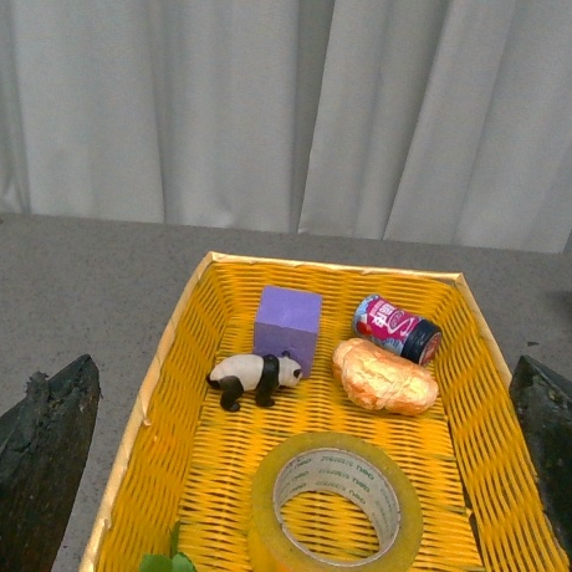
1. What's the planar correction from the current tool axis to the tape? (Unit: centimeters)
5.0cm right, then 22.9cm down
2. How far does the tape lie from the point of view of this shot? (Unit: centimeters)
36.2cm
